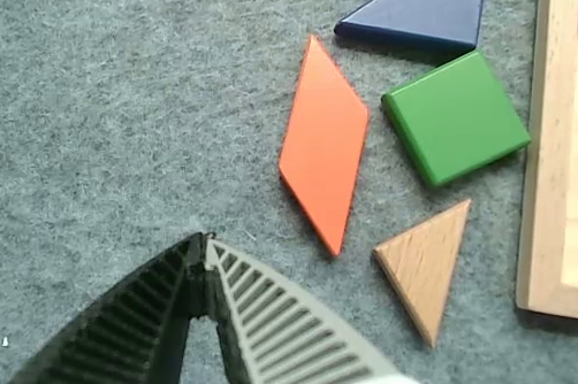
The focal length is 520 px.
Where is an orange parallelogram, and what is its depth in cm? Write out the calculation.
Pixel: (327, 127)
Edges: (284, 137), (360, 154)
Size in pixels = √((360 − 284)² + (154 − 137)²) = 78 px
Actual size ≈ 2.5 cm
Distance from the camera = focal length × actual size / size in pixels = 520 × 2.5 / 78 = 16.7 cm
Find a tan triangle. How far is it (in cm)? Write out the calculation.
Pixel: (416, 259)
Edges: (376, 254), (452, 273)
Size in pixels = √((452 − 376)² + (273 − 254)²) = 78 px
Actual size ≈ 2.4 cm
Distance from the camera = focal length × actual size / size in pixels = 520 × 2.4 / 78 = 16.0 cm
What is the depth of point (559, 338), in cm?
16.6
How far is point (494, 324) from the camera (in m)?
0.168
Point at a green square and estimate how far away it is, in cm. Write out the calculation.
Pixel: (455, 120)
Edges: (405, 144), (505, 94)
Size in pixels = √((505 − 405)² + (144 − 94)²) = 112 px
Actual size ≈ 3.5 cm
Distance from the camera = focal length × actual size / size in pixels = 520 × 3.5 / 112 = 16.2 cm
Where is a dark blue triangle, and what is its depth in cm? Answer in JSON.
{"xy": [430, 10], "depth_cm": 17.6}
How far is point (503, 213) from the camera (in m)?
0.173
